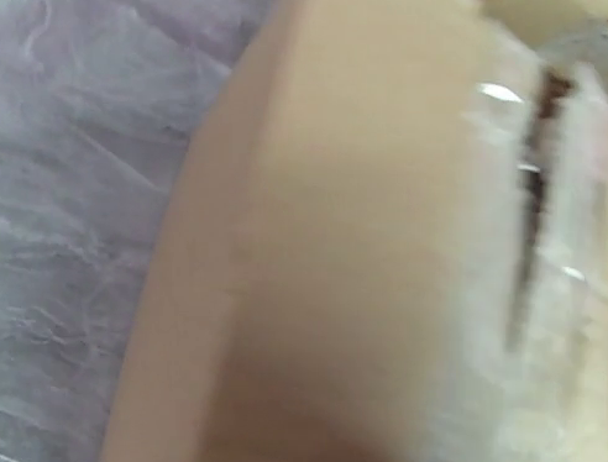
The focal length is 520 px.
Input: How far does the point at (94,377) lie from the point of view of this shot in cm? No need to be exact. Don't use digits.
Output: Twenty-two centimetres
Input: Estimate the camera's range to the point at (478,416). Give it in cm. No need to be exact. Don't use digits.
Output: Ten centimetres
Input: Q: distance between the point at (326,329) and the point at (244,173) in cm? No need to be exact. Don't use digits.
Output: Three centimetres
